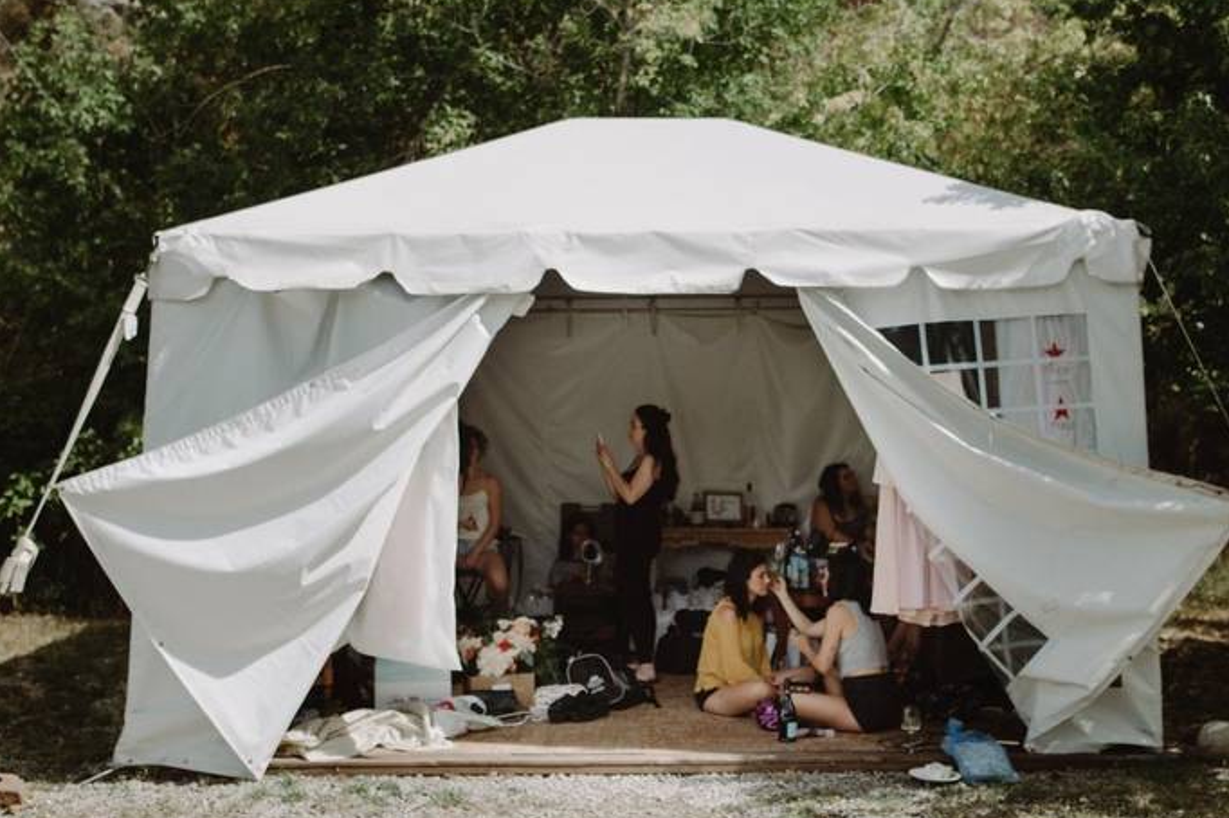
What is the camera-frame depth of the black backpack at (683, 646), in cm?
734.0
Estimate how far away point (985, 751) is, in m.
5.484
